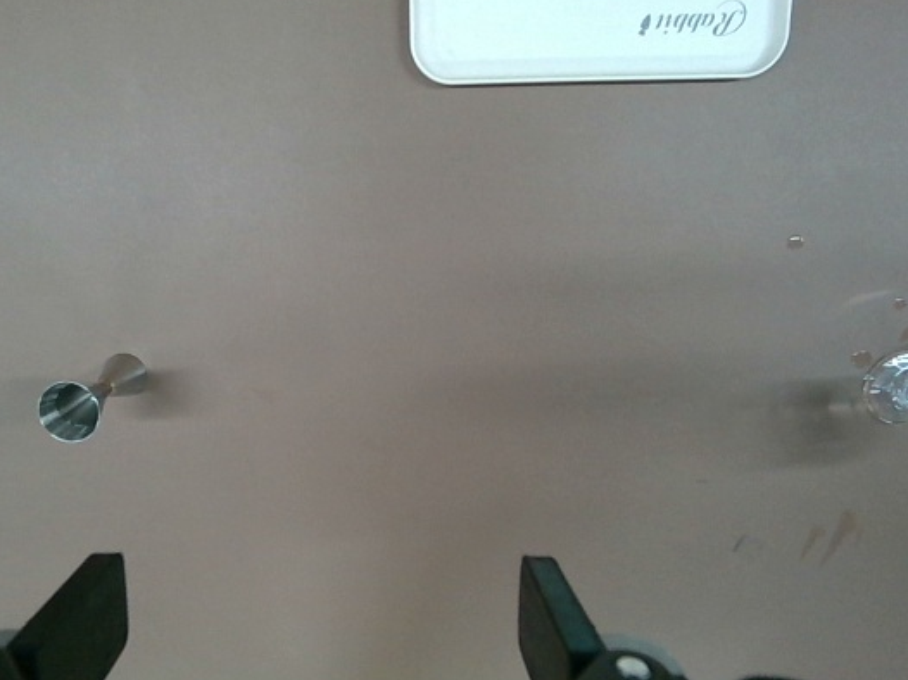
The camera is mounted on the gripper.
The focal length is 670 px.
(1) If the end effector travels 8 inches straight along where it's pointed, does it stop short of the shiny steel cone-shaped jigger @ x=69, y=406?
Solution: yes
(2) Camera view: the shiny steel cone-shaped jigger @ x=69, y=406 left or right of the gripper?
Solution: left
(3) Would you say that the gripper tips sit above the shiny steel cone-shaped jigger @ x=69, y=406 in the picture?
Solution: no
